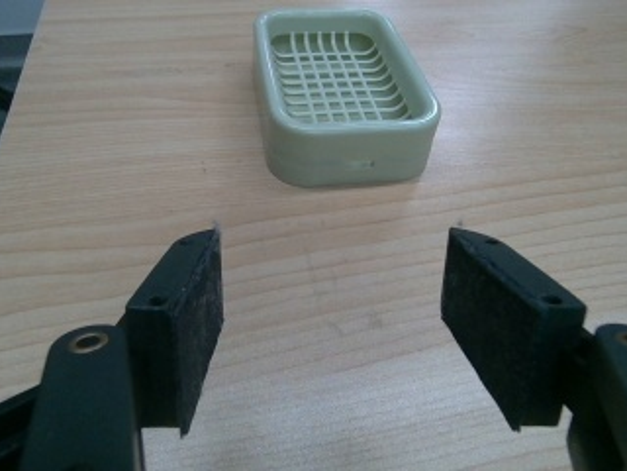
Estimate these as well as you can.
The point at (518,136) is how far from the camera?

Somewhere near 25.6 centimeters.

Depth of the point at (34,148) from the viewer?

The camera is 21.8 centimeters from the point at (34,148).

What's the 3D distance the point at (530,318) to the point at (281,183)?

15.7 centimeters or so.

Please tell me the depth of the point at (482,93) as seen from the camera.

28.1 centimeters or so.

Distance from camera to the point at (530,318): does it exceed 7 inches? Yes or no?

No.

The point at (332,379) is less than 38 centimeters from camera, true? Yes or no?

Yes.

